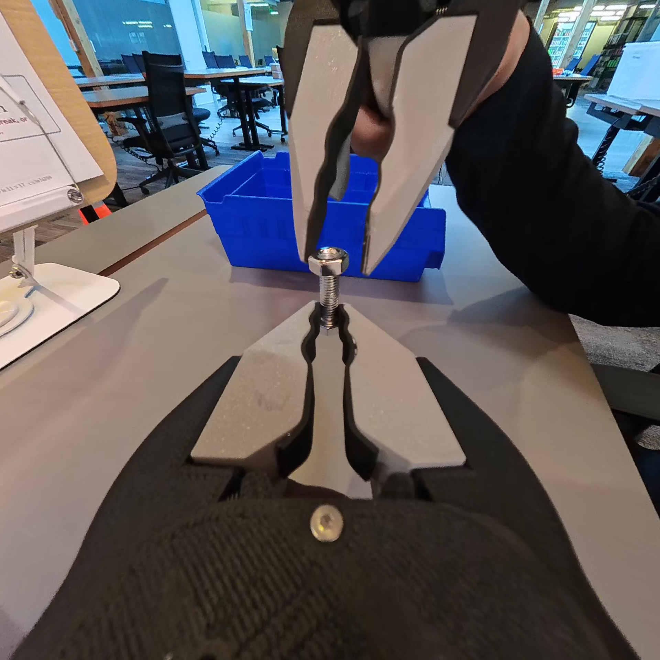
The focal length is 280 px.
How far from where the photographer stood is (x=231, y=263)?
15.52 inches

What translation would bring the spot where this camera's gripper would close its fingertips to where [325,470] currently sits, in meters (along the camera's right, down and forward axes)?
(-0.003, 0.117, 0.049)

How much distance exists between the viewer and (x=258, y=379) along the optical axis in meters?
0.086

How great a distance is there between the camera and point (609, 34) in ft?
15.301

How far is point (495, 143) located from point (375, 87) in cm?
11.1

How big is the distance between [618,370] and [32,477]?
723 mm

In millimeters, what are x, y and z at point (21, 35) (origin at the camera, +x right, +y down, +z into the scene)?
(-258, -246, 232)

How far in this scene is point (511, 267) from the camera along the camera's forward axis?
29.2 cm

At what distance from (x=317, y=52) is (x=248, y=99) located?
4726mm

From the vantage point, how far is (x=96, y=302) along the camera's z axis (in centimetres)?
33.4

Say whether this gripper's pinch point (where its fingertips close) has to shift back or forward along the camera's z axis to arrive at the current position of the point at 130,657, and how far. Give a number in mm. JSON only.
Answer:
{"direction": "back", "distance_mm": 116}

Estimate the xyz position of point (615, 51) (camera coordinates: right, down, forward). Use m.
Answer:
(4.645, -4.528, 4.505)

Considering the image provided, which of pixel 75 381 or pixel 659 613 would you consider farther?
pixel 75 381

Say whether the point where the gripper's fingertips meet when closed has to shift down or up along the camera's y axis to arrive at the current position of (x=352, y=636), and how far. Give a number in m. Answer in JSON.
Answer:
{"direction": "down", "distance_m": 0.057}

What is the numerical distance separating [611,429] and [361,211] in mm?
293

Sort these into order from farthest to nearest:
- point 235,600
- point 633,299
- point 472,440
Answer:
point 633,299, point 472,440, point 235,600

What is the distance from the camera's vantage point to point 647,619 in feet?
0.485

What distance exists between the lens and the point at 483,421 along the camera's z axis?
7.3 cm

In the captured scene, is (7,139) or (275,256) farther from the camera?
(275,256)

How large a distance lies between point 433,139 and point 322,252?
62mm

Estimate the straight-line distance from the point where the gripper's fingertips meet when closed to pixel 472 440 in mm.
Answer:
101

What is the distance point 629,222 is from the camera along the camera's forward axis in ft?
0.795

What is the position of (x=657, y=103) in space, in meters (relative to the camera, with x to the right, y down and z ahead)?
(2.395, -1.657, 2.027)

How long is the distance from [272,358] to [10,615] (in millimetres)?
216

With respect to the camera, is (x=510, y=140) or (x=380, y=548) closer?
(x=380, y=548)

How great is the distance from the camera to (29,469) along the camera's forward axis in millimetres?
202

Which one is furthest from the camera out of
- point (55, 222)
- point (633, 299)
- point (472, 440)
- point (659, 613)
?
point (55, 222)
